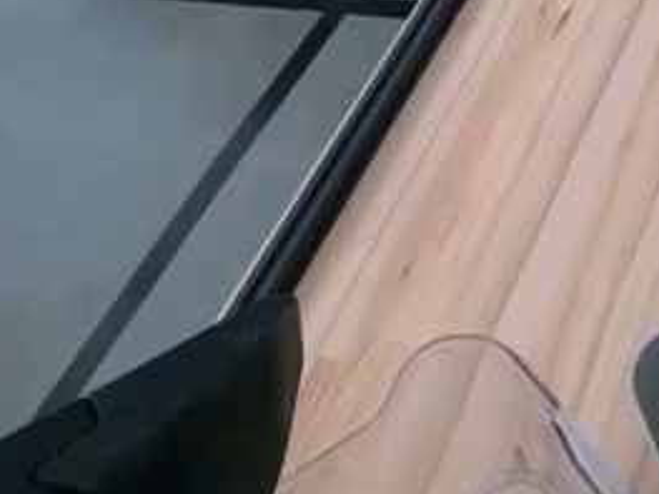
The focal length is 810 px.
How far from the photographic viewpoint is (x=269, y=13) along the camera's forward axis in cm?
226.1

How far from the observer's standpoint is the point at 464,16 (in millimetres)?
584

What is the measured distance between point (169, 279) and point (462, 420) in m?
1.45

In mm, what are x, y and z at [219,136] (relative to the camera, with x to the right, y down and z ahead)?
(-257, -269, 2018)

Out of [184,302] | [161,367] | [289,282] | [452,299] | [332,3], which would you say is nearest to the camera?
[161,367]

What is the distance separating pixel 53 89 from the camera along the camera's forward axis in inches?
95.97

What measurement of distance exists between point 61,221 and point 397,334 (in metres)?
1.75

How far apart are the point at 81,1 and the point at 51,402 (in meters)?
1.47

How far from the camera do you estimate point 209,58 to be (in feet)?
7.33

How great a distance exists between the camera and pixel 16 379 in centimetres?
180.9

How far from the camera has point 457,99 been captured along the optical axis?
1.759 ft

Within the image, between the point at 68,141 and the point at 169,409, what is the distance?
7.523ft

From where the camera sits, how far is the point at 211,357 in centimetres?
9.0

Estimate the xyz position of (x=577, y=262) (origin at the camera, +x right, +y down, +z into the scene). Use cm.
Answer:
(13.4, 0.8, 42.7)

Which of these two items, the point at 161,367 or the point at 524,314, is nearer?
the point at 161,367

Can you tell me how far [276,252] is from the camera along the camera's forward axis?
0.50m

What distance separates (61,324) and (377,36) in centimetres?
98.2

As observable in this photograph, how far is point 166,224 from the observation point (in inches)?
74.96

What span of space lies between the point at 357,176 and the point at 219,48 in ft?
5.96

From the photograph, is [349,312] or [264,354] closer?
[264,354]

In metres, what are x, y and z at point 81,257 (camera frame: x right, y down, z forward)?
(-0.549, 0.019, 1.956)

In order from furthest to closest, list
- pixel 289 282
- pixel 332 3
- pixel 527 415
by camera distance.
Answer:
pixel 332 3
pixel 289 282
pixel 527 415
